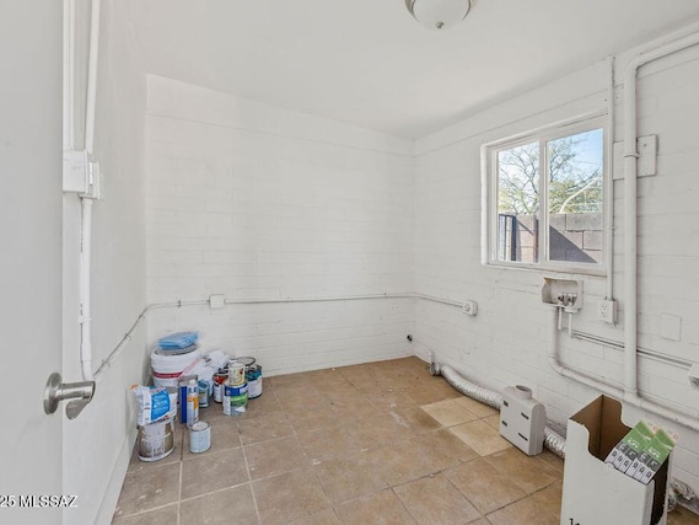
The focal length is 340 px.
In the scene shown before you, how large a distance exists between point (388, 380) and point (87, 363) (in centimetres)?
261

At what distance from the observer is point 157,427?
2164 millimetres

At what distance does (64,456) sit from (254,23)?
2.28 m

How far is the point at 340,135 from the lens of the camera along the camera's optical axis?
144 inches

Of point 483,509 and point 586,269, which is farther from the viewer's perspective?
point 586,269

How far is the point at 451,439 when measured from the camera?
2370 mm

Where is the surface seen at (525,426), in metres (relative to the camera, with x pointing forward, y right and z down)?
(2.21, 1.15, 1.07)

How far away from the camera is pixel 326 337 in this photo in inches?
145

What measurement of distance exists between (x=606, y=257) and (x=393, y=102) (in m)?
2.09

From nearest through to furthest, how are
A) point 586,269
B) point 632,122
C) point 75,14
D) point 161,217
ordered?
point 75,14, point 632,122, point 586,269, point 161,217

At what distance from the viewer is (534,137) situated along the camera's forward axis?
108 inches

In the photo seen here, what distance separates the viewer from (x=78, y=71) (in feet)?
4.30

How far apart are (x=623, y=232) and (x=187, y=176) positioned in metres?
3.32

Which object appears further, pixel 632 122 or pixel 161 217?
pixel 161 217

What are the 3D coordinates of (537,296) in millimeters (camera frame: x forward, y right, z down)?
(2610, 1456, 266)

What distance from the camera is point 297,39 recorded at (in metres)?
2.20

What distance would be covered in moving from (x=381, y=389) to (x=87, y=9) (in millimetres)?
3125

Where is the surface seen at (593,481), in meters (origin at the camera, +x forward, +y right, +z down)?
(1.46, 1.06, 0.95)

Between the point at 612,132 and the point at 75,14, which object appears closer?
the point at 75,14

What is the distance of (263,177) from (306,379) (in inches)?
79.1

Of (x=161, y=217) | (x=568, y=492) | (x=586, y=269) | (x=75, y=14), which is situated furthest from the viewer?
(x=161, y=217)

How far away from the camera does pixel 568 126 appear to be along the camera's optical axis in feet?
8.13

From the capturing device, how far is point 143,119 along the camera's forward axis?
2.82 meters
